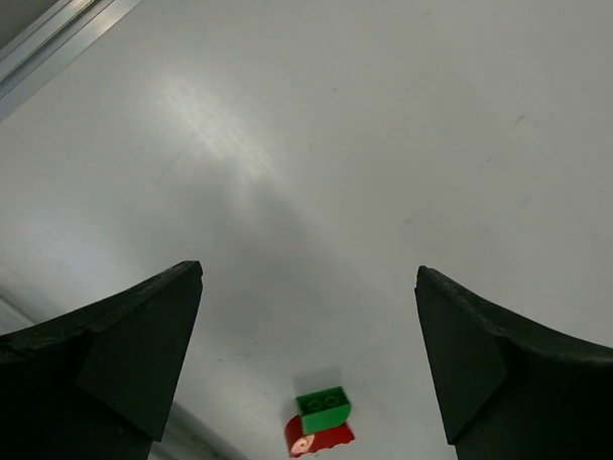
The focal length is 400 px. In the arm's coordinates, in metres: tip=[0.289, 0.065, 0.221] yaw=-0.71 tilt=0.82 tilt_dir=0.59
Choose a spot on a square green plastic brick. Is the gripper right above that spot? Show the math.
Square green plastic brick: pixel (326, 409)
Spot straight below the gripper: (251, 224)
Offset right in the picture ≈ 0.066 m
Offset up in the picture ≈ -0.175 m
Picture right, in the arm's axes = (cos(yaw), sin(yaw)) = (cos(-0.71), sin(-0.71)) = (0.758, -0.652)
Picture up, in the arm's axes = (-sin(yaw), cos(yaw)) = (0.652, 0.758)
Move = offset right · picture right + offset up · picture up = 0.066 · (0.758, -0.652) + (-0.175) · (0.652, 0.758) = (-0.064, -0.176) m
Target = tip + move = (0.289, 0.065) + (-0.064, -0.176) = (0.225, -0.111) m
Length of the move = √((-0.064)² + (-0.176)²) = 0.187 m
Lined up (within 0.02 m)? 0.187 ≥ 0.02, so no
